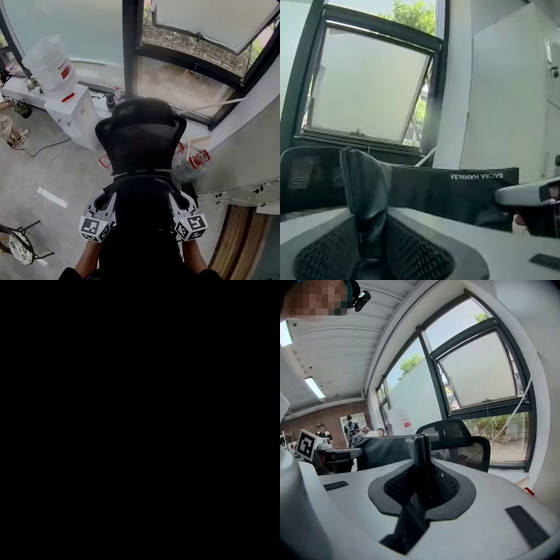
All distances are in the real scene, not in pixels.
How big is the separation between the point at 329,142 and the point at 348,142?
115 millimetres

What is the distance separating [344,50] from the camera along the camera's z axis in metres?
0.98

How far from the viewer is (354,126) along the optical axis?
3.859 feet

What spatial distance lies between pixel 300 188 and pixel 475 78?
0.96m

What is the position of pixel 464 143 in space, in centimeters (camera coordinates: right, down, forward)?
(24.1, 1.9, 96.5)

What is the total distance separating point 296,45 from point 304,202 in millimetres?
957

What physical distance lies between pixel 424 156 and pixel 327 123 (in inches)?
28.35

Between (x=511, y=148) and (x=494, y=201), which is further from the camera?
(x=511, y=148)

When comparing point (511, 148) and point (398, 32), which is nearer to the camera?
point (511, 148)

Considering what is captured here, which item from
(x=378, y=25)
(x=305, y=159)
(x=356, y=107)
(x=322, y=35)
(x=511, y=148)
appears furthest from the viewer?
(x=356, y=107)

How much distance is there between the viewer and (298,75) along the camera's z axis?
0.72 m

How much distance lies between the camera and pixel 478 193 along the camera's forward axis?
0.709 ft

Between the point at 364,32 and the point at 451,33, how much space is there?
636mm

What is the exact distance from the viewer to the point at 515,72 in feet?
2.38

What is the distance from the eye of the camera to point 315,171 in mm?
377

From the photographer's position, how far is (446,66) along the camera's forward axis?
1.19 meters

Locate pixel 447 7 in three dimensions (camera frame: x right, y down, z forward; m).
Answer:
(0.280, -1.036, 1.187)

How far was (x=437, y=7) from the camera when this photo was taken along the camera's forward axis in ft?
4.11

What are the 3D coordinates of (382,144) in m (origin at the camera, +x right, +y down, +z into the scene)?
(-0.230, 0.030, 1.055)

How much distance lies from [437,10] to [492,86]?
924 mm

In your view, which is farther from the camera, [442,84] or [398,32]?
[442,84]

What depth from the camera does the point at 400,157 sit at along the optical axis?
1.11 m

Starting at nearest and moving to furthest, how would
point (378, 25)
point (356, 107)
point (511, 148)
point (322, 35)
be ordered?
point (511, 148)
point (322, 35)
point (378, 25)
point (356, 107)
